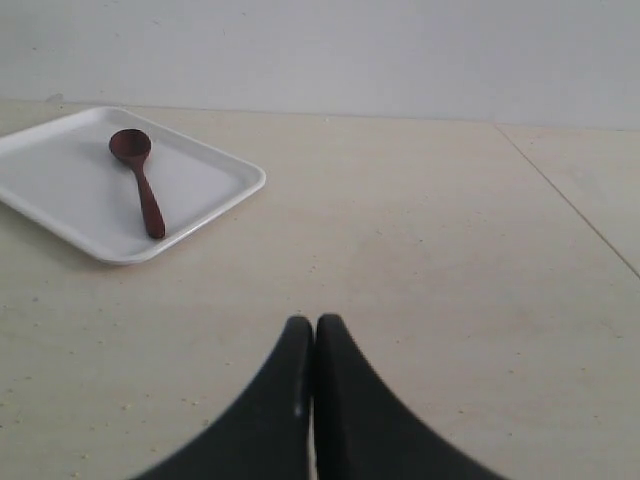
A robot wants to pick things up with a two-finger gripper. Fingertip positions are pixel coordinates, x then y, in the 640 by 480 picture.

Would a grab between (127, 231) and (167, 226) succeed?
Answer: No

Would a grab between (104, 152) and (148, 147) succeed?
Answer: No

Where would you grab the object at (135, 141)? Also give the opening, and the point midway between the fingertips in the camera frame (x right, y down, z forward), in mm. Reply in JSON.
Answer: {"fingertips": [[124, 186], [159, 184]], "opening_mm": 32, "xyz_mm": [-172, -33, 486]}

